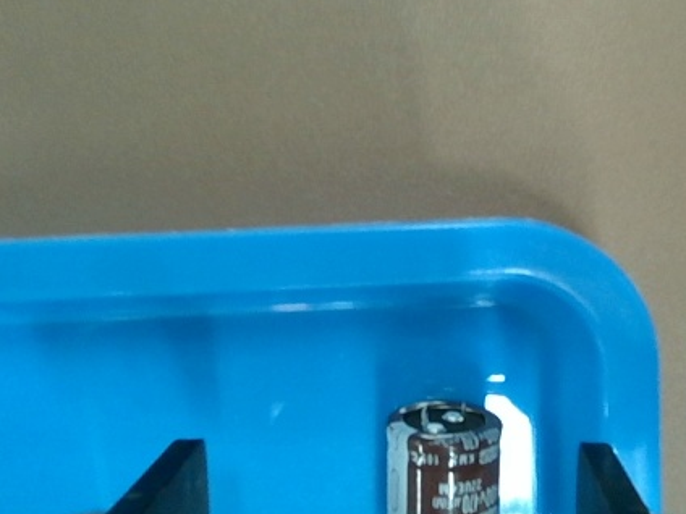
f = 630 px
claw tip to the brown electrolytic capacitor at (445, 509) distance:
2.0 centimeters
